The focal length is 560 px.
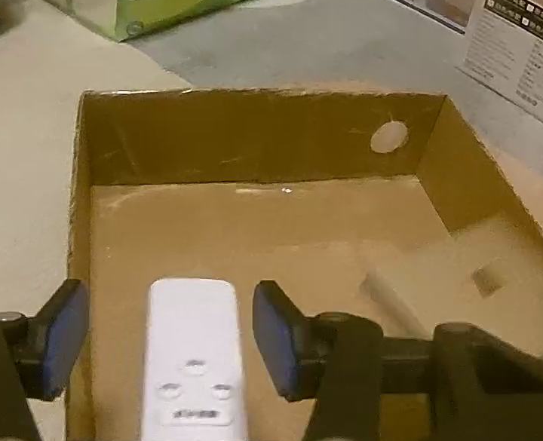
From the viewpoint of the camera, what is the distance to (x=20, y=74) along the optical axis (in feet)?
1.23

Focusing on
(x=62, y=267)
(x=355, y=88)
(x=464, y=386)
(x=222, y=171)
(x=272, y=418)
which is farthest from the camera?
(x=355, y=88)

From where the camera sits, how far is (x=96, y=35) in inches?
16.90

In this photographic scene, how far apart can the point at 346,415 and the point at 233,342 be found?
15.9 centimetres

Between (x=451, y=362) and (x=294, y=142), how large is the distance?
0.777ft

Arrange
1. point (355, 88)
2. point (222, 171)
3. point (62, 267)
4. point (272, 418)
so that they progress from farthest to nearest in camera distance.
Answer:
point (355, 88) → point (222, 171) → point (62, 267) → point (272, 418)

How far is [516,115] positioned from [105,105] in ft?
1.14

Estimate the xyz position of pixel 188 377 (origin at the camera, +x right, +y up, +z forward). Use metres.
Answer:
(-0.030, -0.061, 0.211)

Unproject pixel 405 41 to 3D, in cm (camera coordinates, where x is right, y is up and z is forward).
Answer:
(13.0, 16.4, 50.3)

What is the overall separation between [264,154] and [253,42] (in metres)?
0.18

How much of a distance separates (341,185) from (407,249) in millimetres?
59

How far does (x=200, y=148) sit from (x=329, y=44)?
0.742 ft

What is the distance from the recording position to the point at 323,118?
1.013 ft

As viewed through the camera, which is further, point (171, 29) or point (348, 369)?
point (171, 29)

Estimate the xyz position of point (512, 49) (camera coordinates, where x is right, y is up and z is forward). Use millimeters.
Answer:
(211, 137, 436)

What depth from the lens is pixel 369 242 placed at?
0.31 m

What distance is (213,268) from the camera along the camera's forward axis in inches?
11.07

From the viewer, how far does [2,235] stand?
27.4 cm

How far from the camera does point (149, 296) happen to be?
246 mm

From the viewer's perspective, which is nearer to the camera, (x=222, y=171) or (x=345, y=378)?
(x=345, y=378)

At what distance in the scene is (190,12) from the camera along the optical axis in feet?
1.50

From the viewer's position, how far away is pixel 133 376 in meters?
0.23

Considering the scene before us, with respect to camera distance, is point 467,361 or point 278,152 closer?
point 467,361
